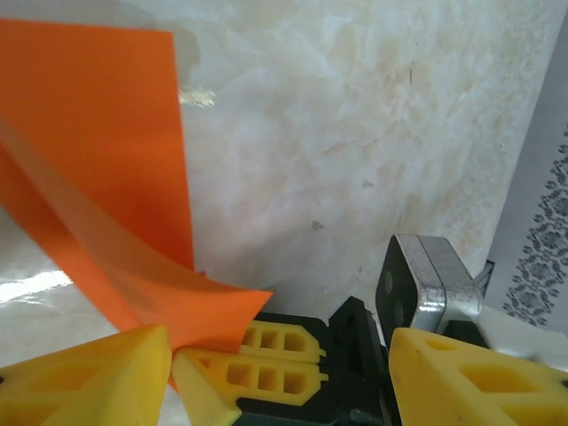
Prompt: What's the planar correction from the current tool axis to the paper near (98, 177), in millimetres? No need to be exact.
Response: 61 to the left, 33 up

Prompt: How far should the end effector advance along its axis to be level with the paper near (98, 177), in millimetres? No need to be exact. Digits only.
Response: 40

